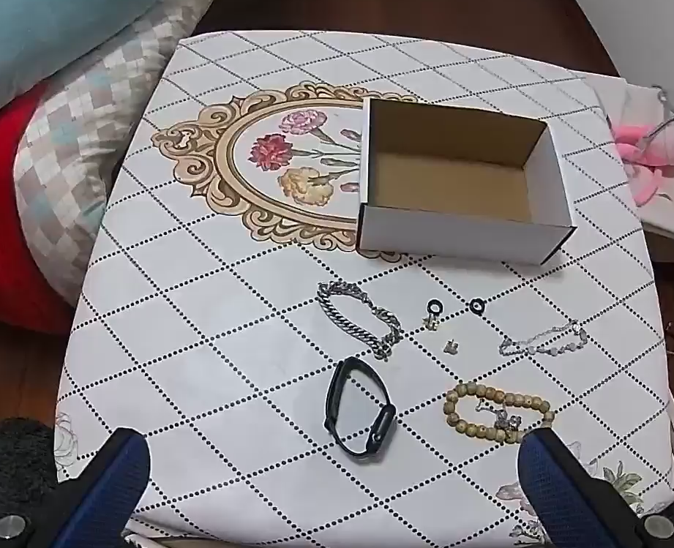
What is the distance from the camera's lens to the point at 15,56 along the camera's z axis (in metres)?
0.361

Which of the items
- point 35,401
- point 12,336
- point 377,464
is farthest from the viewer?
point 12,336

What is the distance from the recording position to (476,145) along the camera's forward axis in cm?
41.9

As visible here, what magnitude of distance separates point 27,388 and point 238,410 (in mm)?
695

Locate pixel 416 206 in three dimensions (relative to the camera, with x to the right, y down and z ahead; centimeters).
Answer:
(7.4, -6.3, 41.3)

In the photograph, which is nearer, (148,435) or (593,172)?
(148,435)

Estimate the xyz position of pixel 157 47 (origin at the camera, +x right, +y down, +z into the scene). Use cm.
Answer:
(-24.6, -31.7, 53.2)

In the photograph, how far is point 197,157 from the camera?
0.436 m

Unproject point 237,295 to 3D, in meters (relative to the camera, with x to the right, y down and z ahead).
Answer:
(-0.084, 0.018, 0.374)

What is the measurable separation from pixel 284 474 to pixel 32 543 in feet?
0.907

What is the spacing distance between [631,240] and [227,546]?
0.490m

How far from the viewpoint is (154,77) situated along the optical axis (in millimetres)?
528

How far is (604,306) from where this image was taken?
378 millimetres

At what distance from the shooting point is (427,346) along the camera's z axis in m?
0.359

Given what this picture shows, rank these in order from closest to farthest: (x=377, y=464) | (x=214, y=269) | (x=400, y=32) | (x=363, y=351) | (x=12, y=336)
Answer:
(x=377, y=464), (x=363, y=351), (x=214, y=269), (x=12, y=336), (x=400, y=32)

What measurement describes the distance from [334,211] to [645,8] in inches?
48.21

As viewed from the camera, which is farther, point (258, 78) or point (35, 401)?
point (35, 401)

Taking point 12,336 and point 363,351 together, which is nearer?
point 363,351

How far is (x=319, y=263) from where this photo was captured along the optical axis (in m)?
0.389

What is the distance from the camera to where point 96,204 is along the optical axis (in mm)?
445

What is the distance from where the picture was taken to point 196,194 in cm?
41.7

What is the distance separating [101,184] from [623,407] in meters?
0.590

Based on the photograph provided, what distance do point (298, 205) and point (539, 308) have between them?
9.47 inches
